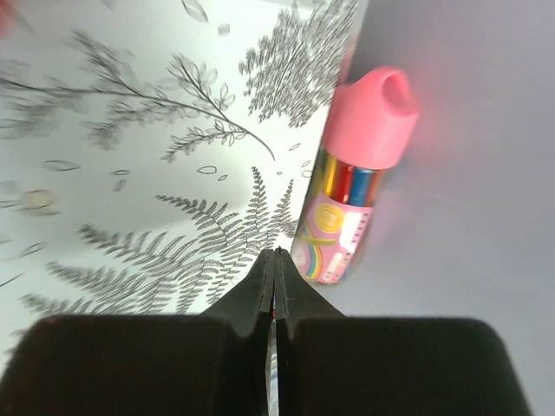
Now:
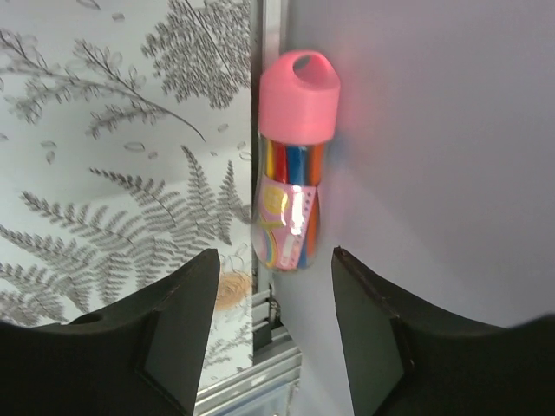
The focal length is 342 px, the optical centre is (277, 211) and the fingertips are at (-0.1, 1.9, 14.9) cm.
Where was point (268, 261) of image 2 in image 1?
[309, 275]
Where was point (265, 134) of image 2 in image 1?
[334, 154]
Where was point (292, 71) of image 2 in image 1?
[379, 91]
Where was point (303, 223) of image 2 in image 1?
[354, 241]
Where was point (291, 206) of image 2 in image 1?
[347, 226]
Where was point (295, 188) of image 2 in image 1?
[354, 208]
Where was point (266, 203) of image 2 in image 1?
[319, 220]
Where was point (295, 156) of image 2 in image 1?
[360, 178]
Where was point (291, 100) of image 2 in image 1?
[371, 121]
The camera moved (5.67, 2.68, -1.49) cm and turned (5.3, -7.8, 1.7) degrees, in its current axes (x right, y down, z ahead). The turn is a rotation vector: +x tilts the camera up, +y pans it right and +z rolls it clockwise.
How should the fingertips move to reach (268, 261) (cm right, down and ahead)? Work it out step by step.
Same point in image 1: (309, 275)
Lens distortion: small
With the camera's turn undone = (309, 275) rotated by (-5.3, 7.8, -1.7) degrees = (361, 309)
Shift in x = 361 - 268 = 93 px
Pixels from centre = 361 - 277 = 84 px
Depth = (focal length × move right - pixels from centre × move ahead) / shift = (342 × 5.67 - 84 × (-1.49)) / 93 = (1939.14 - (-125.16)) / 93 = 2064.3 / 93 = 22.2 cm
Right of the camera = (x - centre x) × depth / focal length = (268 - 277) × 22.2 / 342 = -0.6 cm
Down from the camera = (y - centre y) × depth / focal length = (261 - 211) × 22.2 / 342 = 3.2 cm
From the fingertips = (right, down, depth) - fingertips = (-0.6, 3.2, 22.2) - (-0.1, 1.9, 14.9) = (-0.5, 1.3, 7.3) cm
If I closed now, would that point be between the fingertips? no
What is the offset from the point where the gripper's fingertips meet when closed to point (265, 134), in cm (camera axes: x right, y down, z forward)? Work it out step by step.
Same point in image 1: (334, 154)
Lens distortion: small
With the camera's turn undone = (334, 154) rotated by (-5.3, 7.8, -1.7) degrees = (381, 182)
Shift in x = 381 - 265 = 116 px
Pixels from centre = 381 - 277 = 104 px
Depth = (focal length × move right - pixels from centre × move ahead) / shift = (342 × 5.67 - 104 × (-1.49)) / 116 = (1939.14 - (-154.96)) / 116 = 2094.1 / 116 = 18.1 cm
Right of the camera = (x - centre x) × depth / focal length = (265 - 277) × 18.1 / 342 = -0.6 cm
Down from the camera = (y - centre y) × depth / focal length = (134 - 211) × 18.1 / 342 = -4.1 cm
From the fingertips = (right, down, depth) - fingertips = (-0.6, -4.1, 18.1) - (-0.1, 1.9, 14.9) = (-0.5, -6.0, 3.2) cm
If I closed now, would that point be between the fingertips? no
